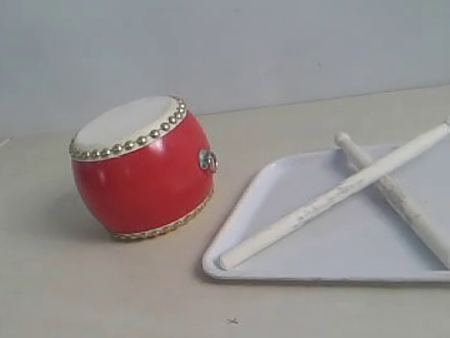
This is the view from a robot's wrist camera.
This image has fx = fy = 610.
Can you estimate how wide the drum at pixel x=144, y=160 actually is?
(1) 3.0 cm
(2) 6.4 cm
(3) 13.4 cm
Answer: 3
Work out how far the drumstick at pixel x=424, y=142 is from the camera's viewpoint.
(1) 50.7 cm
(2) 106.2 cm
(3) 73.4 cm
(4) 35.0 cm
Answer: 1
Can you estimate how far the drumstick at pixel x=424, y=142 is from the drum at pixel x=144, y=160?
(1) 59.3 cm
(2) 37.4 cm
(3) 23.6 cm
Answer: 3
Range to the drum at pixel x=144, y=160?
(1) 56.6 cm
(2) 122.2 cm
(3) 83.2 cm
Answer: 1
